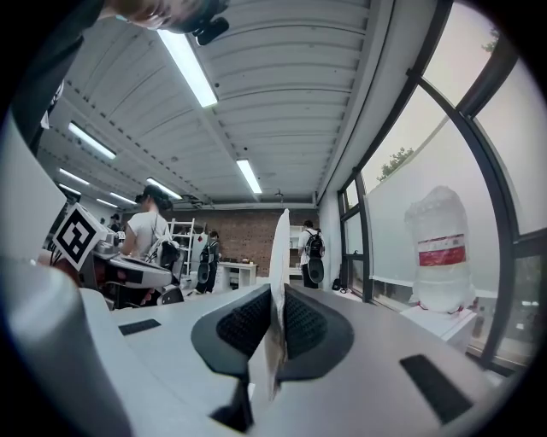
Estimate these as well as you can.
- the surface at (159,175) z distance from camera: 2.7 m
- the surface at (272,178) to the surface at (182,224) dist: 3.5 m
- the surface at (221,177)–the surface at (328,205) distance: 2.8 m
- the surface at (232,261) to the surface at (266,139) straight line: 3.6 m
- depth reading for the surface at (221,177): 3.1 m
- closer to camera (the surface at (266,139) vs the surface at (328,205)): the surface at (266,139)
